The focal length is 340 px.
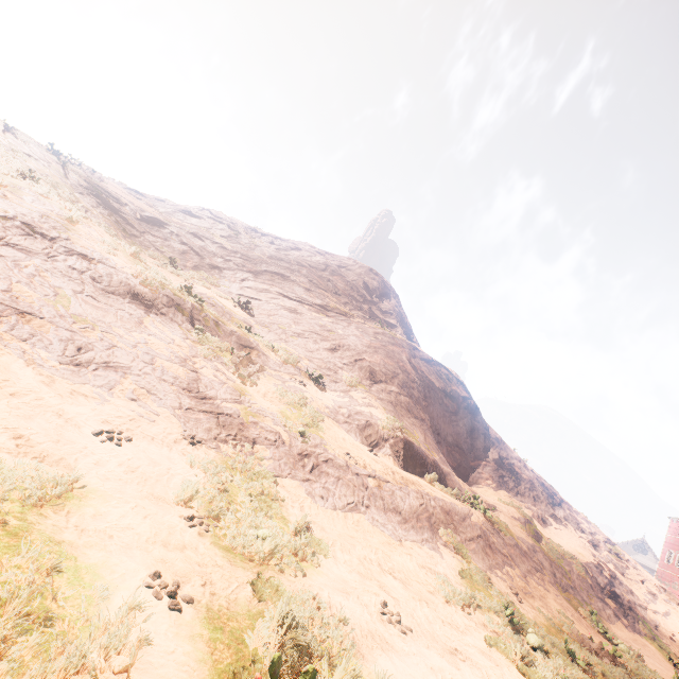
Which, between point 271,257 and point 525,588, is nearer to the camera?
point 525,588

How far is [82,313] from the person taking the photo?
28.6ft

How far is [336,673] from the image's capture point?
11.1 feet

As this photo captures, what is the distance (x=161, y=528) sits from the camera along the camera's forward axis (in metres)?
4.57

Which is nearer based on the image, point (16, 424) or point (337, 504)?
point (16, 424)

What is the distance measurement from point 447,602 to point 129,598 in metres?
6.81

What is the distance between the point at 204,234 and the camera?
87.5 feet

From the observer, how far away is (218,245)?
85.7 ft

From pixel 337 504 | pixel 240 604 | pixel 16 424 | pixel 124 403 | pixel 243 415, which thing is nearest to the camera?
pixel 240 604

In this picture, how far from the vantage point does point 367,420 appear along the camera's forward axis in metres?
13.8

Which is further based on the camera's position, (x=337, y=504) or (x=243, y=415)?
(x=243, y=415)

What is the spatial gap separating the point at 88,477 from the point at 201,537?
71.5 inches

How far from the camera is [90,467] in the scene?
16.8 feet

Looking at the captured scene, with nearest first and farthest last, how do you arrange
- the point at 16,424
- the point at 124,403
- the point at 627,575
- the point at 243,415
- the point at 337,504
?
the point at 16,424
the point at 124,403
the point at 337,504
the point at 243,415
the point at 627,575

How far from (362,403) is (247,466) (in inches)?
313

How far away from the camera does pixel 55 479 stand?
4.38 meters

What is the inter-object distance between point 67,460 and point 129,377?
132 inches

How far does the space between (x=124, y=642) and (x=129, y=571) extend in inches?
43.8

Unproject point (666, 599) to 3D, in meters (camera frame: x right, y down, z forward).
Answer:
(19.82, 15.78, 20.56)

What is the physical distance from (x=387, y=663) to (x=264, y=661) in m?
1.97

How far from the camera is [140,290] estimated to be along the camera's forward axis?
1095 centimetres

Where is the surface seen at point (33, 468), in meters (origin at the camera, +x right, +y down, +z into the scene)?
(-3.90, 1.64, 4.32)

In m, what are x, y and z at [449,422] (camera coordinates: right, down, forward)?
(7.60, 5.76, 23.50)
